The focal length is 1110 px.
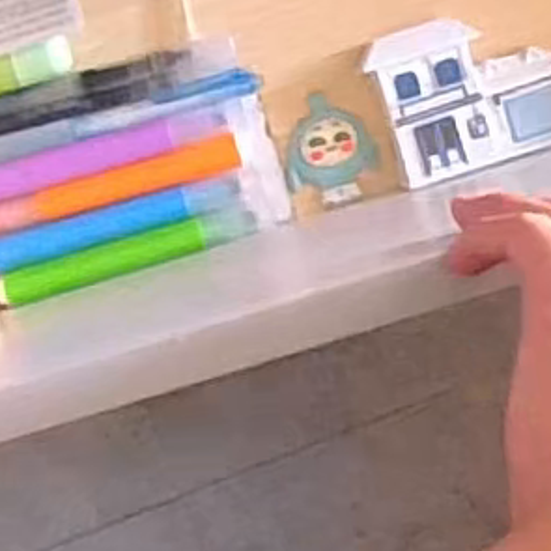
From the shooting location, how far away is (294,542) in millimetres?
773

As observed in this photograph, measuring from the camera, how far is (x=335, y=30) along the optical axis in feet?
1.710

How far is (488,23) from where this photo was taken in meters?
0.526

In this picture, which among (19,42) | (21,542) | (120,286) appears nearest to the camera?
(19,42)

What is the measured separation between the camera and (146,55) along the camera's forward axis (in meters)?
0.496

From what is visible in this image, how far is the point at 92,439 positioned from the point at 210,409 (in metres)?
0.083

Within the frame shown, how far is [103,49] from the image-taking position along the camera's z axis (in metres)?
0.498

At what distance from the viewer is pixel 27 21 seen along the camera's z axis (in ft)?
1.552

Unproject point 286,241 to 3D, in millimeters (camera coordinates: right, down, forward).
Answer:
(5, -16, 536)

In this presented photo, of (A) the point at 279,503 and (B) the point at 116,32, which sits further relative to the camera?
(A) the point at 279,503

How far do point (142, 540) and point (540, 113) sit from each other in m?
0.410

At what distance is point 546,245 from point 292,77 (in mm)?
239

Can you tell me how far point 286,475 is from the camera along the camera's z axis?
771 mm

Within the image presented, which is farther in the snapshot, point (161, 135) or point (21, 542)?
point (21, 542)

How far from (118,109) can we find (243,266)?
9.7cm

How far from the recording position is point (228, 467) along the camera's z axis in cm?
76.8

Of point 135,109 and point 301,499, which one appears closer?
point 135,109

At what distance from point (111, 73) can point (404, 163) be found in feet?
0.464

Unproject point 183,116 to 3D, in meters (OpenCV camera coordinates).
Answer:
(-0.042, -0.072, 0.503)

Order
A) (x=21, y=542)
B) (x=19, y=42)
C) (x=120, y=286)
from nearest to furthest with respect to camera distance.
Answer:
(x=19, y=42) → (x=120, y=286) → (x=21, y=542)

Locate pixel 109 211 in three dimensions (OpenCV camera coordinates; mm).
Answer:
(-77, -29, 514)

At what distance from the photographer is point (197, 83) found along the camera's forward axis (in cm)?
50.0

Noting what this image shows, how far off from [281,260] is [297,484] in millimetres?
279
